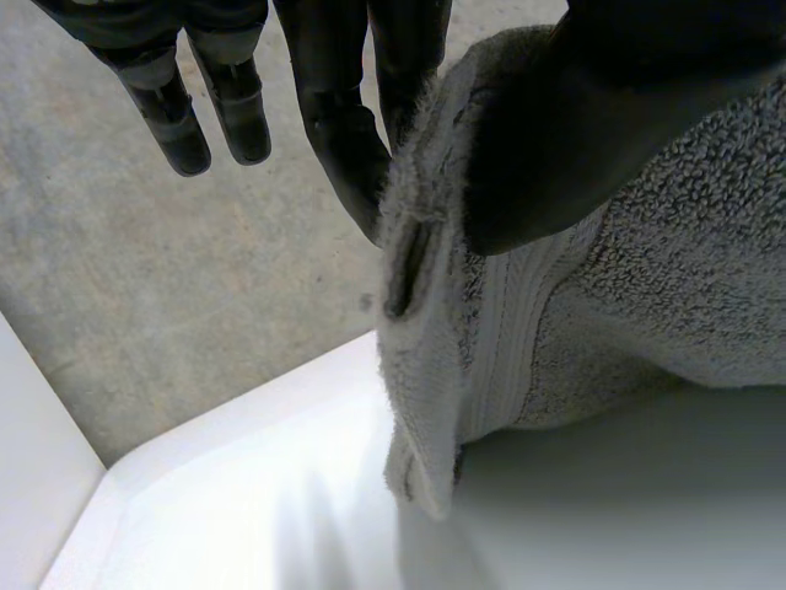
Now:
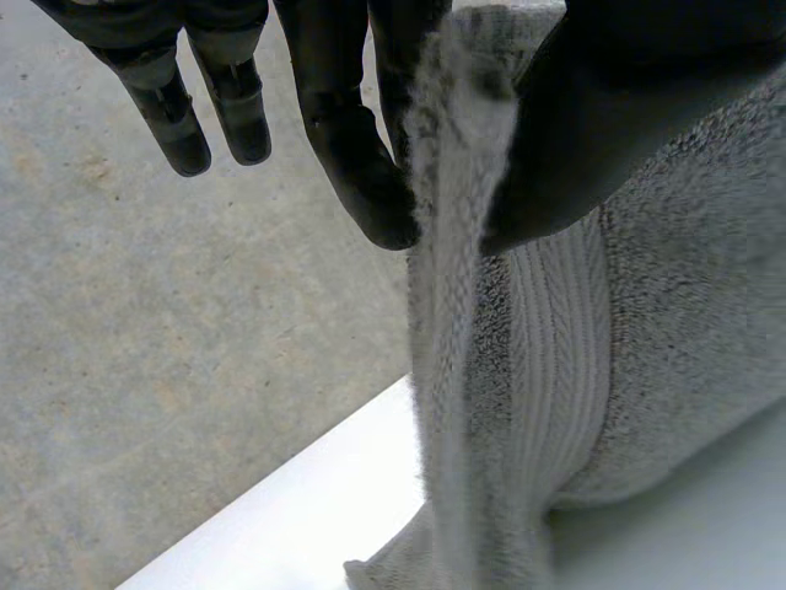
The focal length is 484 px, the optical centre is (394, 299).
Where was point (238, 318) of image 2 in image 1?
[299, 217]
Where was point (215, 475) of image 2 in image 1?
[267, 351]
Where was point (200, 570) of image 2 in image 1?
[242, 422]
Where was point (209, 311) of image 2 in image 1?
[273, 207]
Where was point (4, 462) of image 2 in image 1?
[104, 310]
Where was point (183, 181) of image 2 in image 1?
hidden
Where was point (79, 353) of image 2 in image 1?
[163, 229]
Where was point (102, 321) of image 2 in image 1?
[183, 204]
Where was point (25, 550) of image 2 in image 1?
[118, 380]
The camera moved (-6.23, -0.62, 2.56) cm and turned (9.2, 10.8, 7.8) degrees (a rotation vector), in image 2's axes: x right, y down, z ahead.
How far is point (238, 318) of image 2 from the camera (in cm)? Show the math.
In image 1: (299, 217)
Lens distortion: small
Without the rotation = (299, 217) rotated by (-9.2, -10.8, -7.8) degrees = (196, 314)
Parallax in x = 196 - 238 = -42 px
Pixels from centre = 196 - 394 = -198 px
Depth = (focal length · move right - pixels from centre · move ahead) / parallax = (484 · (-6.23) - (-198) · 2.56) / (-42) = (-3015.32 - (-506.88)) / (-42) = -2508.44 / (-42) = 59.7 cm
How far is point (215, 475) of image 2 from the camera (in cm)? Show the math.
In image 1: (267, 351)
Lens distortion: small
Without the rotation = (267, 351) rotated by (-9.2, -10.8, -7.8) degrees = (172, 464)
Parallax in x = 172 - 215 = -43 px
Pixels from centre = 172 - 394 = -222 px
Depth = (focal length · move right - pixels from centre · move ahead) / parallax = (484 · (-6.23) - (-222) · 2.56) / (-43) = (-3015.32 - (-568.32)) / (-43) = -2447 / (-43) = 56.9 cm
